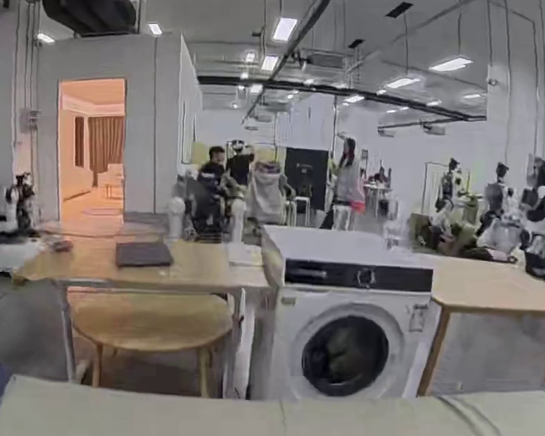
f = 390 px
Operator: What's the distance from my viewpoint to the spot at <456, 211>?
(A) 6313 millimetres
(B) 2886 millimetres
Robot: A
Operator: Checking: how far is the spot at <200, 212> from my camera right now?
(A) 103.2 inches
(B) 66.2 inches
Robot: A
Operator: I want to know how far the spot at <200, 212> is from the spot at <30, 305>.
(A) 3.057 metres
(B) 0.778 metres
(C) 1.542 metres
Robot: C
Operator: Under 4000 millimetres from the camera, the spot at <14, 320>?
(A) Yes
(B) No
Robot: A
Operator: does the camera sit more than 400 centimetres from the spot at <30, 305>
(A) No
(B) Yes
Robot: A
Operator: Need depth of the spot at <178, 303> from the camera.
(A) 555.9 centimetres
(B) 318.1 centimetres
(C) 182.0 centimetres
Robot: C
